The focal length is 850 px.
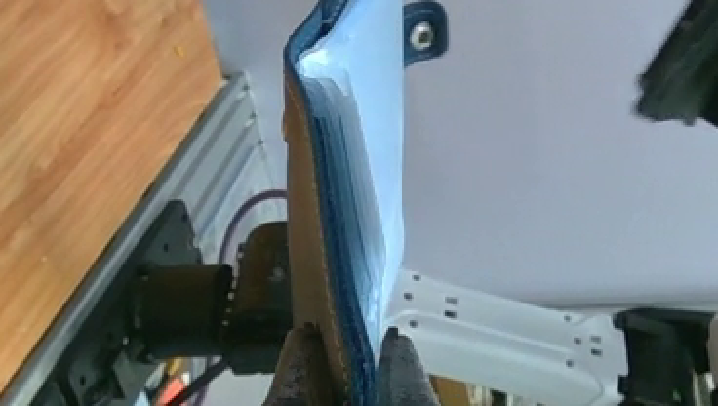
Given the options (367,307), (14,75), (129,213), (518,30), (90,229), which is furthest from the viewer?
(518,30)

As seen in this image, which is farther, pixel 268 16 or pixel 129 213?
pixel 268 16

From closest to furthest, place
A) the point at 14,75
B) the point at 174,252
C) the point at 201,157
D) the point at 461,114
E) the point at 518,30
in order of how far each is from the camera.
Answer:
the point at 14,75, the point at 174,252, the point at 201,157, the point at 518,30, the point at 461,114

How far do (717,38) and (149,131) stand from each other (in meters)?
0.44

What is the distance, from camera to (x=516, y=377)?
0.54 meters

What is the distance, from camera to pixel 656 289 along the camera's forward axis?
889 mm

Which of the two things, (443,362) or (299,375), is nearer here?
(299,375)

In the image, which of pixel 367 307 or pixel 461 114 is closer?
pixel 367 307

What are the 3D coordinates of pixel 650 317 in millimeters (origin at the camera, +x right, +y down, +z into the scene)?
(200, 79, 573)

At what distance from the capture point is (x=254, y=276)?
20.33 inches

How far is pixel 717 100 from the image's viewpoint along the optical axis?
10.39 inches

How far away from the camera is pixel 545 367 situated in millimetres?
525

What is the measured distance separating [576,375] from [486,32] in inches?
13.78

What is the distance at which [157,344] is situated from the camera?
549 millimetres

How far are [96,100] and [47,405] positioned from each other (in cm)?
19.5

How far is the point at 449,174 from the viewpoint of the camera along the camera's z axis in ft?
2.77

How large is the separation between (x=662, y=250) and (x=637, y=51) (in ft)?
0.73

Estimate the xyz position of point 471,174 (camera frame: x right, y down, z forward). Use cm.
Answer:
(11.1, -2.7, 84.0)

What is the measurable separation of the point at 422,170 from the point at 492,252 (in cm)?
12.1

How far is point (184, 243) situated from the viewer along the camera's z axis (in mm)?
639

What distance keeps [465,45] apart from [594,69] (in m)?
0.12

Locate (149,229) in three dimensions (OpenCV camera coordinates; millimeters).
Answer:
(-147, 19, 593)

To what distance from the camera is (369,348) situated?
110 millimetres
